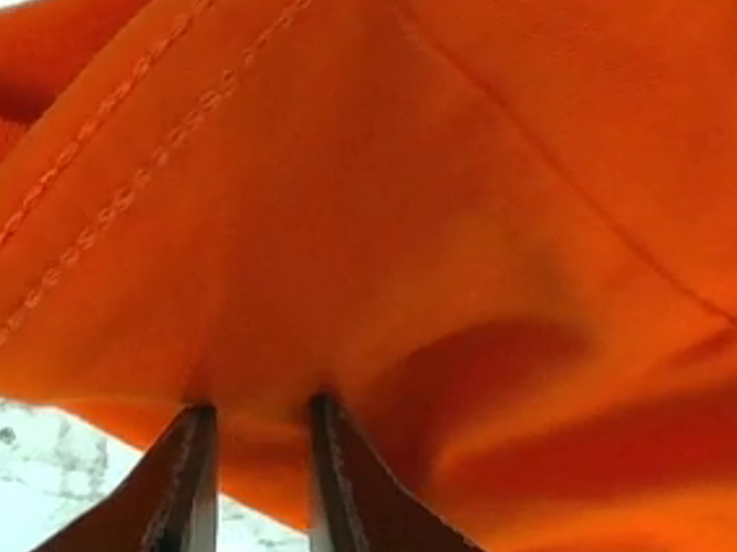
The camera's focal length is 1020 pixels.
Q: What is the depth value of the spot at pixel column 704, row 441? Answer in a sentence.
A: The distance between the camera and the spot at pixel column 704, row 441 comes out to 0.160 m.
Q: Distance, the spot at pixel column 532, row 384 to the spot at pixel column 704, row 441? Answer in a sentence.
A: Measured in 3D, the distance from the spot at pixel column 532, row 384 to the spot at pixel column 704, row 441 is 0.029 m.
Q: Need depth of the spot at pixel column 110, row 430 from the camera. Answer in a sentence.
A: Relative to the camera, the spot at pixel column 110, row 430 sits at a depth of 0.153 m.
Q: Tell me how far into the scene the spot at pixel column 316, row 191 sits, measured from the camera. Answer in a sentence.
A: From where the picture was taken, the spot at pixel column 316, row 191 is about 0.140 m away.
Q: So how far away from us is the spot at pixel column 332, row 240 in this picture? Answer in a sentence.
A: The scene depth at the spot at pixel column 332, row 240 is 0.143 m.
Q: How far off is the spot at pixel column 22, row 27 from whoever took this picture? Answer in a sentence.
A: Relative to the camera, the spot at pixel column 22, row 27 sits at a depth of 0.128 m.
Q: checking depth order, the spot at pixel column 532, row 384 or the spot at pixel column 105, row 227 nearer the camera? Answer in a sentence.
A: In the depth comparison of the spot at pixel column 532, row 384 and the spot at pixel column 105, row 227, the closer one is the spot at pixel column 105, row 227.
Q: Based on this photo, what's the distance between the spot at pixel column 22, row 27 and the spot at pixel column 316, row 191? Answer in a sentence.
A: The Euclidean distance from the spot at pixel column 22, row 27 to the spot at pixel column 316, row 191 measures 0.044 m.
